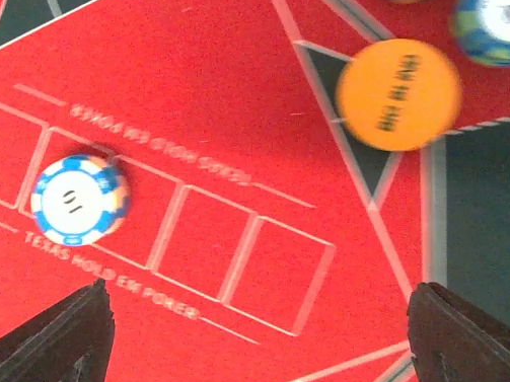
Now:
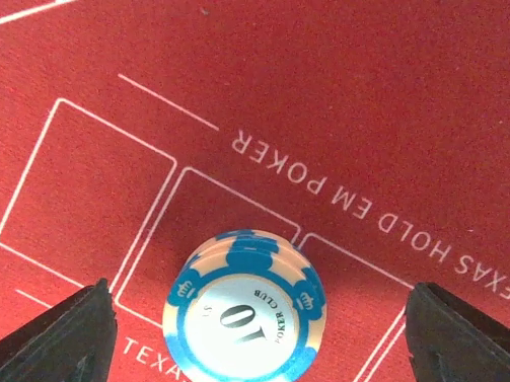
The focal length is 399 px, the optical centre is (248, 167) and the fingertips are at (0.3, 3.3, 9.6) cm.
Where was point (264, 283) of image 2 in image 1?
[79, 175]
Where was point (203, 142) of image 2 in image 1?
[57, 112]
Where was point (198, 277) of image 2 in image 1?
[46, 176]
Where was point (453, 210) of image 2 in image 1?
[192, 131]
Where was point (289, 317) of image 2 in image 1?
[93, 193]
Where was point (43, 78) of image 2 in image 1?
out of view
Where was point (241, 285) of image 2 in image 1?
[68, 178]
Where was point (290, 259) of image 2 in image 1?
[96, 163]
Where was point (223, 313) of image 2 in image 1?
[61, 196]
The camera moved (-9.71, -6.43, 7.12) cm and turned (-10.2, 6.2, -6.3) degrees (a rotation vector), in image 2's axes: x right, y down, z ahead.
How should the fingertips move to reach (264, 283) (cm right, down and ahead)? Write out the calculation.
Same point in image 1: (79, 175)
Lens distortion: small
Without the rotation = (79, 175) rotated by (10.2, -6.2, 6.3) degrees = (26, 79)
Parallax in x = 26 - 264 = -238 px
Pixels from centre = 26 - 248 = -222 px
Depth = (focal length × move right - pixels from centre × move ahead) / parallax = (399 × (-9.71) - (-222) × 7.12) / (-238) = (-3874.29 - (-1580.64)) / (-238) = -2293.65 / (-238) = 9.6 cm
Right of the camera = (x - centre x) × depth / focal length = (264 - 248) × 9.6 / 399 = 0.4 cm
Down from the camera = (y - centre y) × depth / focal length = (283 - 167) × 9.6 / 399 = 2.8 cm
Offset = (right, down, depth) - fingertips = (0.4, 2.8, 9.6) - (0.3, 3.3, 9.6) = (0.1, -0.5, 0.0) cm
Would closing now pinch that exact spot? yes
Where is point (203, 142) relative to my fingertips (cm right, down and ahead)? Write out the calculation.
Same point in image 1: (57, 112)
Lens distortion: small
Without the rotation = (57, 112) rotated by (10.2, -6.2, 6.3) degrees = (2, 5)
Parallax in x = 2 - 203 = -201 px
Pixels from centre = 2 - 248 = -246 px
Depth = (focal length × move right - pixels from centre × move ahead) / parallax = (399 × (-9.71) - (-246) × 7.12) / (-201) = (-3874.29 - (-1751.52)) / (-201) = -2122.77 / (-201) = 10.6 cm
Right of the camera = (x - centre x) × depth / focal length = (203 - 248) × 10.6 / 399 = -1.2 cm
Down from the camera = (y - centre y) × depth / focal length = (142 - 167) × 10.6 / 399 = -0.7 cm
Offset = (right, down, depth) - fingertips = (-1.2, -0.7, 10.6) - (0.3, 3.3, 9.6) = (-1.5, -4.0, 1.0) cm
Would closing now pinch that exact spot? no
